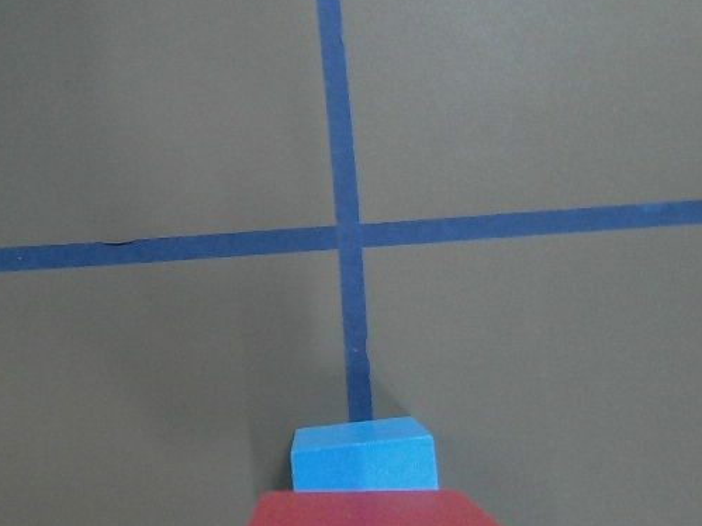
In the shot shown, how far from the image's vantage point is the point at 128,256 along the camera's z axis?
0.27 meters

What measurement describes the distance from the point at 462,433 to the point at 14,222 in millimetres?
205

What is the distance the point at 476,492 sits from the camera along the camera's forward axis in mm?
264

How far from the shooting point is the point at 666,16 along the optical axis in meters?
0.28

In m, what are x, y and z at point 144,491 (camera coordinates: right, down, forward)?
(-0.084, 0.093, 0.259)

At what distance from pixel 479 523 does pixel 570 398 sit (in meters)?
0.14

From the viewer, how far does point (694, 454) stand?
0.27 m

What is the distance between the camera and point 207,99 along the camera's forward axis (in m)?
0.28

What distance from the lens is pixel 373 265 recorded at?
0.27 m

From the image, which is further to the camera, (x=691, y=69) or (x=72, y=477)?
(x=691, y=69)

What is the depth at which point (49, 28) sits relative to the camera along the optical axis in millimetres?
275

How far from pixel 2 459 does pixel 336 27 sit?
0.23 meters

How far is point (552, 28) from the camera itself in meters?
0.28

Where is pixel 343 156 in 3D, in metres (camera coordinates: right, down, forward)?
(-0.003, -0.044, 0.275)

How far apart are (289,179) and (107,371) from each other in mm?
109

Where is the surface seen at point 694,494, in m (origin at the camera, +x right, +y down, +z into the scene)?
(0.139, 0.094, 0.267)

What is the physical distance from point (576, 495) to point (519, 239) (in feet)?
0.35

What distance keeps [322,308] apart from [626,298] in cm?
12.5

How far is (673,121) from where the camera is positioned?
11.06 inches

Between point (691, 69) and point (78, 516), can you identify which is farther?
point (691, 69)

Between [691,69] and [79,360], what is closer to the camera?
[79,360]
